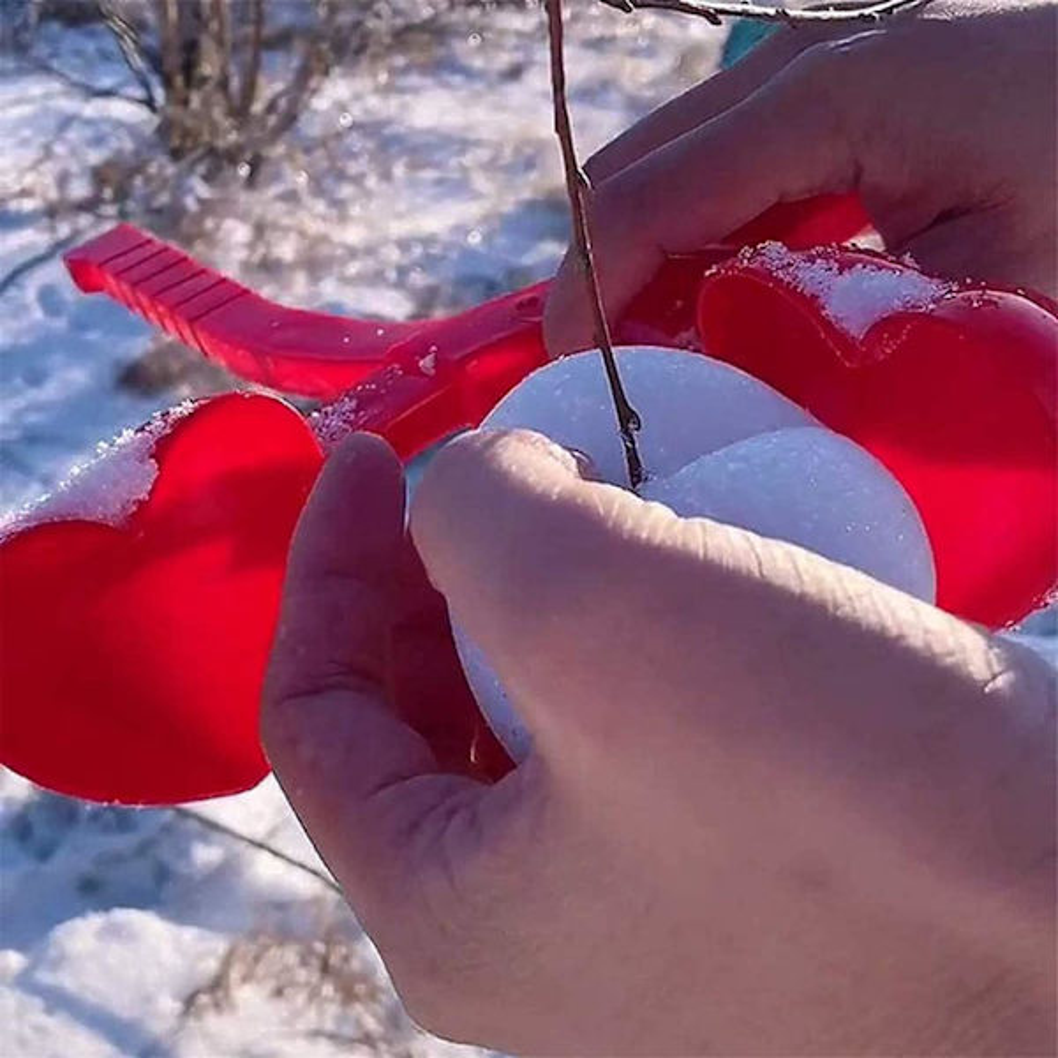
More than 700 mm between the camera and the red heart-shaped scoop seen at (917, 401)? (yes/no)
Answer:
No
More than 630 mm between the camera and the surface at (741, 607)? (yes/no)
Answer:
No
More than 800 mm between the camera and the white snowball seen at (715, 471)? (yes/no)
Answer:
No
More than 200 mm between the camera and the surface at (194, 413)? (yes/no)
Answer:
Yes
More than 290 mm between the camera and the thin branch seen at (258, 845)? (yes/no)
Answer:
Yes
